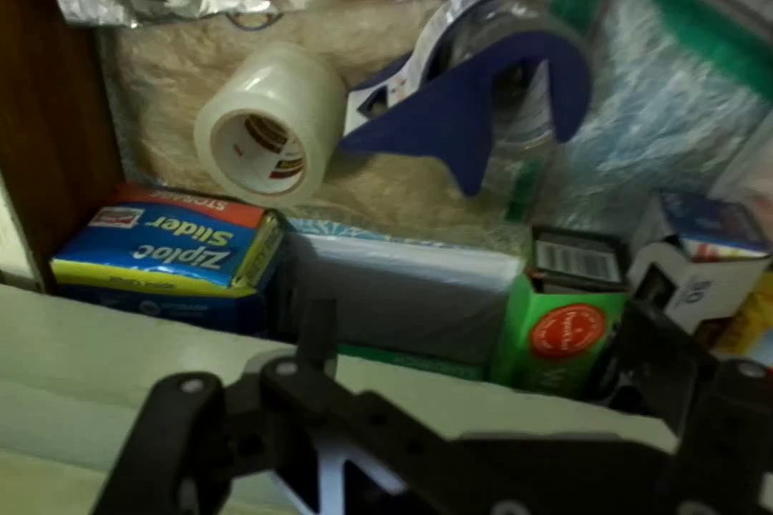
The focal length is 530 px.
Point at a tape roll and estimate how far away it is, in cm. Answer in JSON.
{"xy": [262, 159], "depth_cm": 25.7}
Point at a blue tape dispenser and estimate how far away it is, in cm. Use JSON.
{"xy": [427, 106], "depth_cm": 19.2}
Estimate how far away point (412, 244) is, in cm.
30.7
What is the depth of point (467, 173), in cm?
20.4
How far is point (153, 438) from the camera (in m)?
0.093
